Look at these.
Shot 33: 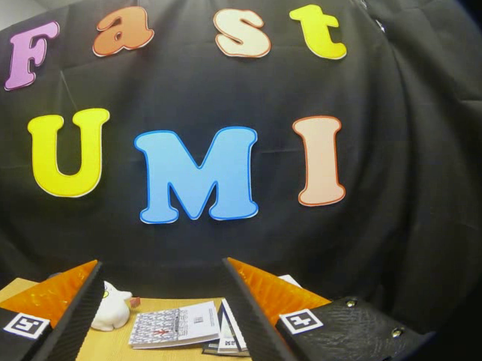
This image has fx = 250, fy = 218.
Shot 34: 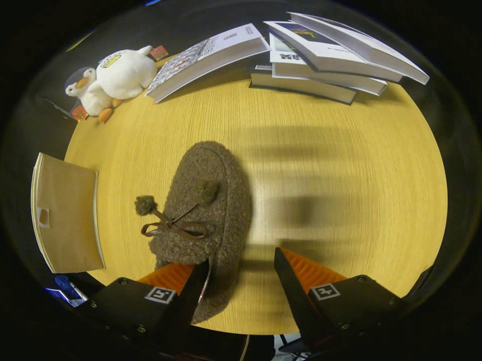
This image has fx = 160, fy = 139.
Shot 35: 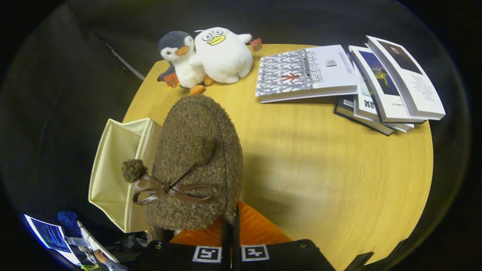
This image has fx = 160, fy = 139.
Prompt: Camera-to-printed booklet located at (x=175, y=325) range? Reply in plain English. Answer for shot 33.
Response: 21 inches or so.

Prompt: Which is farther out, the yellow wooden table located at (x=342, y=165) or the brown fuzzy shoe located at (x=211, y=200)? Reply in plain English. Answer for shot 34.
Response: The yellow wooden table, by depth.

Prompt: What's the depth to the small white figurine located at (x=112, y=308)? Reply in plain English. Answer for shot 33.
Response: Somewhere near 21 inches.

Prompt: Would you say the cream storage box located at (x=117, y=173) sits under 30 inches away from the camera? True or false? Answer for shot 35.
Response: True.

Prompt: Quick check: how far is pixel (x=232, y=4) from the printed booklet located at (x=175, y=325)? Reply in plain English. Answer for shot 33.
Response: Roughly 45 inches.

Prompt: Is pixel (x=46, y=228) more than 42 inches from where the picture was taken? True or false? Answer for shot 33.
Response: False.

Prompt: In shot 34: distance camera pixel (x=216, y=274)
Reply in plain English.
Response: Estimated at 5 inches.

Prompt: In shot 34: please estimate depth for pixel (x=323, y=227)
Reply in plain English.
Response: About 7 inches.

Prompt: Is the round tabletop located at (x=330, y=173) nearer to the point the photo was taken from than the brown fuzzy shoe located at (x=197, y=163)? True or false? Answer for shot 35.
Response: False.

